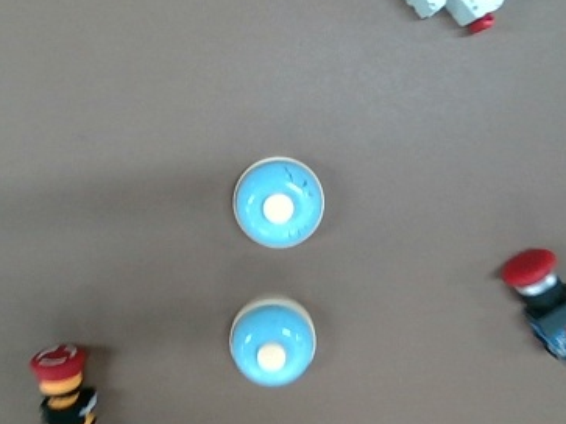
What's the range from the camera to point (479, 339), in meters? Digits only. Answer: 0.449
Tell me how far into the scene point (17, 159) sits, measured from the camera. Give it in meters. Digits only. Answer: 0.429
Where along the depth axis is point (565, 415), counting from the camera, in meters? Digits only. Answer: 0.457
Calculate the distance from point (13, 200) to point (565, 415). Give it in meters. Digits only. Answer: 0.446
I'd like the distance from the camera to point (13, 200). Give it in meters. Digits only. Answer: 0.433
